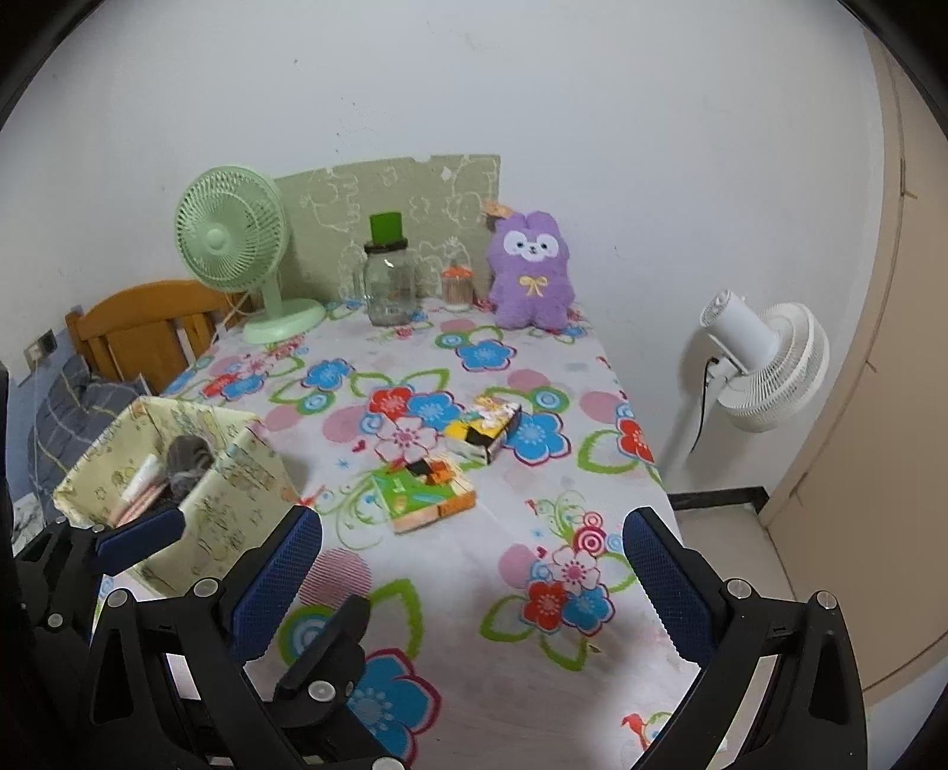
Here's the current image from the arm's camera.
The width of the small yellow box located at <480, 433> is 5 centimetres.
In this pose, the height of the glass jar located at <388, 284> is 13 centimetres.
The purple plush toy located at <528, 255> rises 15 centimetres from the work surface.
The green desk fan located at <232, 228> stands 30 centimetres high.
